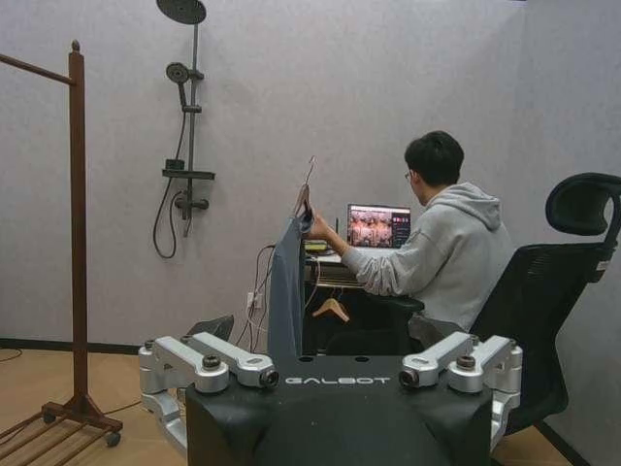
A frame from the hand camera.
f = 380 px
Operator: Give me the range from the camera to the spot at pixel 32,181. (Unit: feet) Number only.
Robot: 7.3
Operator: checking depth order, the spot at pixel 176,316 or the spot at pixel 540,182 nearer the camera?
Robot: spot at pixel 540,182
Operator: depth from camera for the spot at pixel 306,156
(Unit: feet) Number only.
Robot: 7.1
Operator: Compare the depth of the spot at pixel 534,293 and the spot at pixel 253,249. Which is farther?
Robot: spot at pixel 253,249
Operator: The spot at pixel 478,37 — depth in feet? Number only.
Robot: 7.0
